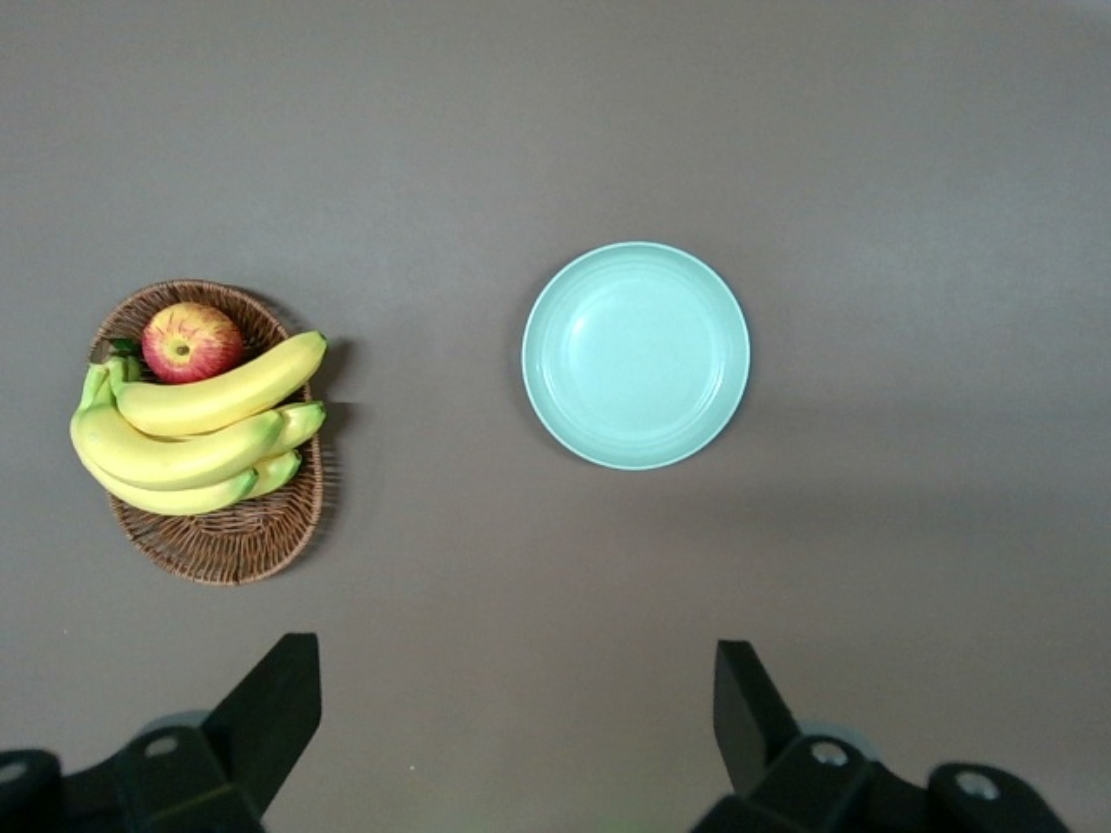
Carrying the basket at pixel (236,545) to the round shallow plate at pixel (634,354) means a horizontal move to the right in the frame.
Toward the basket at pixel (236,545), the round shallow plate at pixel (634,354) must move in the image in this vertical direction: down.
